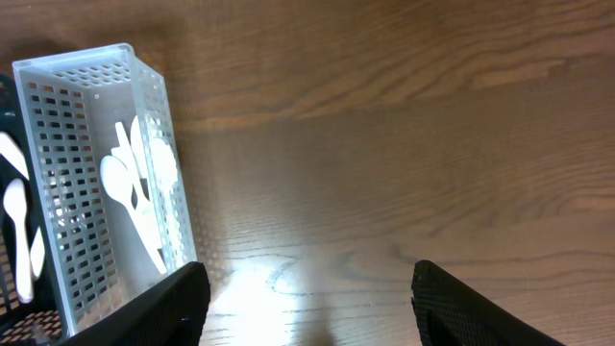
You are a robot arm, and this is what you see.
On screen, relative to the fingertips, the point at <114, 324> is lower.
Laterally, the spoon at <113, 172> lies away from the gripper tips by 24.5 centimetres left.
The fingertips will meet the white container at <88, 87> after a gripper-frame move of 27.3 centimetres left, 0.6 centimetres up and 32.2 centimetres forward.
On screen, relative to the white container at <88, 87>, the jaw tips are lower.
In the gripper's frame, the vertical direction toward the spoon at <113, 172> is down.
